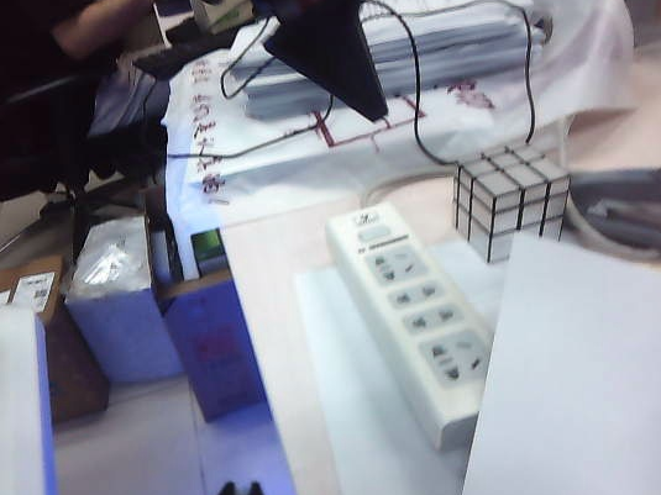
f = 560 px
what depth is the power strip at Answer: That's 32 cm.
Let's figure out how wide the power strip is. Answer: My estimate is 6 cm.
